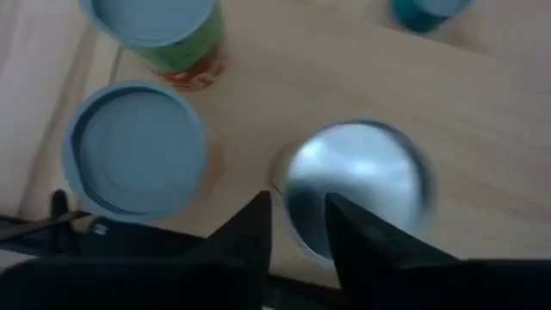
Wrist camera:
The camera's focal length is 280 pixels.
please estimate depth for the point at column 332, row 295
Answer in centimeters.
24.5cm
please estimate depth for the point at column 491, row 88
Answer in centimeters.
24.5cm
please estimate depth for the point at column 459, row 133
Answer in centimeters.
24.0cm
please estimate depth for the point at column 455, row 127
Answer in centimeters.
24.0cm
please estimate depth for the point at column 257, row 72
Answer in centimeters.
21.6cm
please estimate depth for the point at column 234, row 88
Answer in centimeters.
21.4cm
